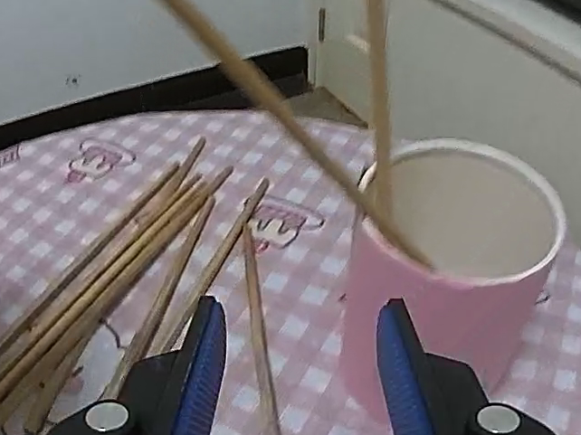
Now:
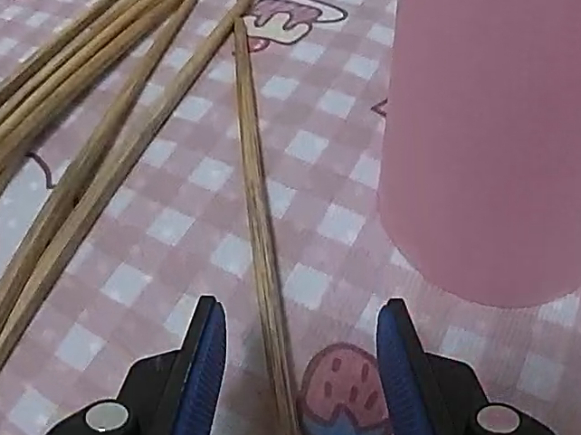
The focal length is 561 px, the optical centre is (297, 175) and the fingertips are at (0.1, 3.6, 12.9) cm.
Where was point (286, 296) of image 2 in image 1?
[281, 424]
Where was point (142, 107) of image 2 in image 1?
[180, 292]
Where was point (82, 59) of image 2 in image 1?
[135, 251]
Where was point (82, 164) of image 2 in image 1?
[144, 334]
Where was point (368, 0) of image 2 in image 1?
[340, 208]
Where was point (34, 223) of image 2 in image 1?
[115, 374]
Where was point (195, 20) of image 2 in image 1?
[213, 221]
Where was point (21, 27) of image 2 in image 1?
[76, 211]
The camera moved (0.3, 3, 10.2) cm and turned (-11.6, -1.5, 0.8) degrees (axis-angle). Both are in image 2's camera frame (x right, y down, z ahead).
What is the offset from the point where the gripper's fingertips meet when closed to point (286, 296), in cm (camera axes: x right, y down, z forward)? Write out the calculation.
Match in image 1: (281, 424)
Lens distortion: too large to triangulate
Depth ~ 15.7 cm
Right of the camera = (x - centre x) * depth / focal length = (286 - 297) * 15.7 / 561 = -0.3 cm
Down from the camera = (y - centre y) * depth / focal length = (296 - 175) * 15.7 / 561 = 3.4 cm
Offset = (right, down, depth) - fingertips = (-0.3, 3.4, 15.7) - (0.1, 3.6, 12.9) = (-0.4, -0.2, 2.8) cm
Between the fingers? no
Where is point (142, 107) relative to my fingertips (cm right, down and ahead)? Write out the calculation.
Match in image 1: (180, 292)
Lens distortion: too large to triangulate
Depth ~ 21.2 cm
Right of the camera ~ -6.1 cm
Down from the camera ~ -2.7 cm
Offset = (right, down, depth) - fingertips = (-6.1, -2.7, 21.2) - (0.1, 3.6, 12.9) = (-6.2, -6.3, 8.3) cm
Between the fingers? no
